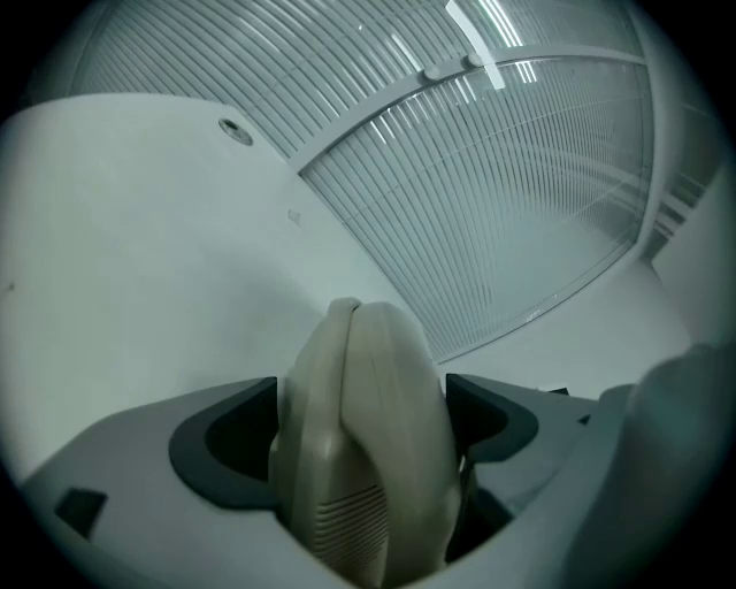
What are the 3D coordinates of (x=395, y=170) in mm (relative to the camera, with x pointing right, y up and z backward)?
(60, 281, -345)

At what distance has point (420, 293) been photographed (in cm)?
60.8

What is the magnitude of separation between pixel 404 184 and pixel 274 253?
0.337 m

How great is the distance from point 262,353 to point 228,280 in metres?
0.071

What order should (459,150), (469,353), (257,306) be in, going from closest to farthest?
1. (257,306)
2. (459,150)
3. (469,353)

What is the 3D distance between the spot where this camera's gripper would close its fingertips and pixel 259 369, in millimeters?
95

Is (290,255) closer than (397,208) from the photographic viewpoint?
Yes

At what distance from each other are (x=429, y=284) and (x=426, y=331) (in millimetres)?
286

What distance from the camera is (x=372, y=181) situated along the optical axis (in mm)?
360

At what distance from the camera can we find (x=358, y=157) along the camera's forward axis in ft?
1.055

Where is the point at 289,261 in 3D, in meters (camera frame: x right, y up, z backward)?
(-0.103, 0.042, -0.211)

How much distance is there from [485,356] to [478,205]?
2.709 ft

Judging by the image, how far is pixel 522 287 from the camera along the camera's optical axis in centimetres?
61.3

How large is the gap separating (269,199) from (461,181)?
42.7 cm

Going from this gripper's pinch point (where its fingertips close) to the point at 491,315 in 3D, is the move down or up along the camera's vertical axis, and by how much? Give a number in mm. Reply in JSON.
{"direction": "down", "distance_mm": 51}

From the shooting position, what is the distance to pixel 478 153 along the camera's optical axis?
0.308 metres

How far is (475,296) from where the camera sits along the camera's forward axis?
24.92 inches

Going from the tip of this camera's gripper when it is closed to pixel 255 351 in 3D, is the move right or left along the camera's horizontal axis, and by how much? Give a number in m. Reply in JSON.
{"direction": "left", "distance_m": 0.099}

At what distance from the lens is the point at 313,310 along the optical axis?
21.1cm

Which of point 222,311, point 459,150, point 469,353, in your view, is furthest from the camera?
point 469,353

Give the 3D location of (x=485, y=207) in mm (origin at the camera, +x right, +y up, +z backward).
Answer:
(327, 241, -401)

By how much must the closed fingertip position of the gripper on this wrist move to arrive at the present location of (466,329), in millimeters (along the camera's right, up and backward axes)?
(475, -123, -675)

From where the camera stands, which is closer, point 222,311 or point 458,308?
point 222,311

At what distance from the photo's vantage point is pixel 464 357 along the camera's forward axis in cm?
91.1

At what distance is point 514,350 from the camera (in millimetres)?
765

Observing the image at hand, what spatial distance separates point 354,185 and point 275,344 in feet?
1.231
